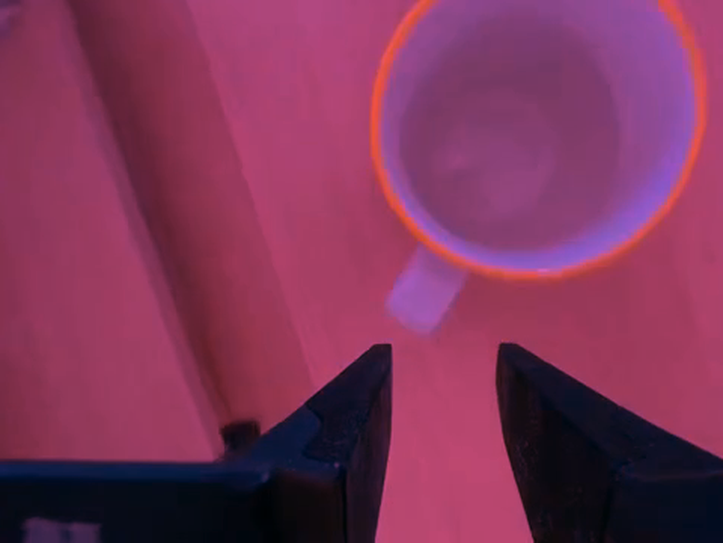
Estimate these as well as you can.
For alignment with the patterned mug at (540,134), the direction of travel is right.
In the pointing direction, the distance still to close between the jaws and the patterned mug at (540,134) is 0.14 m.
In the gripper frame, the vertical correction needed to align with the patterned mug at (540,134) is 0.04 m up.
